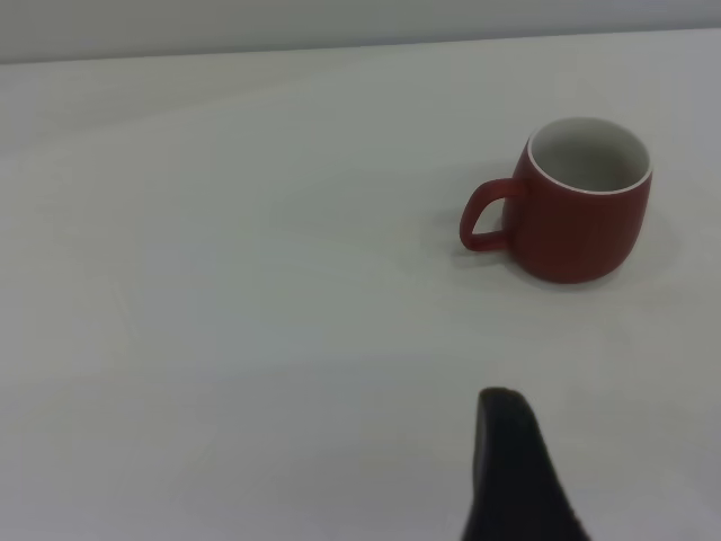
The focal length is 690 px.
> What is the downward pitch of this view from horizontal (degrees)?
49°
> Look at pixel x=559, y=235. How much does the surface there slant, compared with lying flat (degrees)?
90°
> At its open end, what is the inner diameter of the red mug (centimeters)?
7.6 centimetres
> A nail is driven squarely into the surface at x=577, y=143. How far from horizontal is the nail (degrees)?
7°
